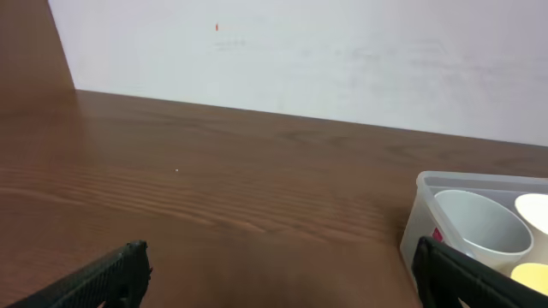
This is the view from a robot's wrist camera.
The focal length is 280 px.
how far to the yellow bowl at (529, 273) from the fingertips
[centimeters] A rough figure will do. 22 cm.
